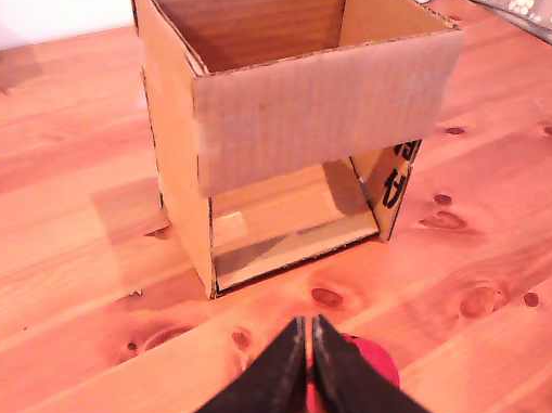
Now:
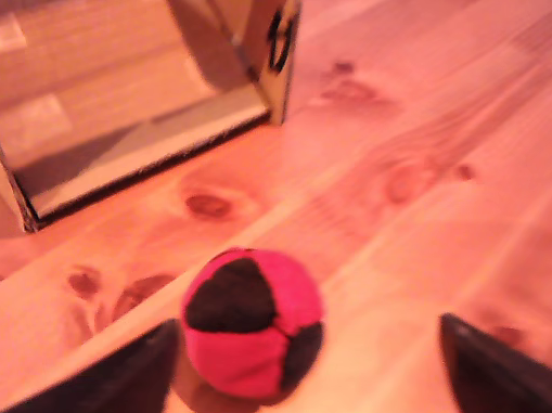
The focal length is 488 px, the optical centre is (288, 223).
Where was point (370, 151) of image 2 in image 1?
[454, 271]
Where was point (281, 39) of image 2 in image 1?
[395, 187]
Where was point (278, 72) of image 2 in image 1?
[389, 207]
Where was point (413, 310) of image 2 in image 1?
[469, 402]
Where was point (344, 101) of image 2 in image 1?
[438, 227]
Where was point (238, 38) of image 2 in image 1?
[363, 179]
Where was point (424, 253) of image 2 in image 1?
[485, 359]
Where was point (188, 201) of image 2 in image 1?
[313, 291]
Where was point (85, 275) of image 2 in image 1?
[242, 334]
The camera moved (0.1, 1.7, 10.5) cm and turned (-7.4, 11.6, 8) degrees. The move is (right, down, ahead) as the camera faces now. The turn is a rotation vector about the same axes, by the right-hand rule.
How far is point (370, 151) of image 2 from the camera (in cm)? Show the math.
In image 1: (454, 271)
Lens distortion: small
Without the rotation = (454, 271) rotated by (7.4, -11.6, -8) degrees = (350, 191)
Parallax in y = 191 - 151 = 40 px
Pixels from centre = 191 - 223 = -32 px
Depth = (focal length · move down - pixels from centre · move ahead) / parallax = (488 · 1.7 - (-32) · 10.5) / 40 = (829.6 - (-336)) / 40 = 1165.6 / 40 = 29.1 cm
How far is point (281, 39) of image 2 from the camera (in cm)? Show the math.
In image 1: (395, 187)
Lens distortion: small
Without the rotation = (395, 187) rotated by (7.4, -11.6, -8) degrees = (285, 116)
Parallax in y = 116 - 39 = 77 px
Pixels from centre = 116 - 223 = -107 px
Depth = (focal length · move down - pixels from centre · move ahead) / parallax = (488 · 1.7 - (-107) · 10.5) / 77 = (829.6 - (-1123.5)) / 77 = 1953.1 / 77 = 25.4 cm
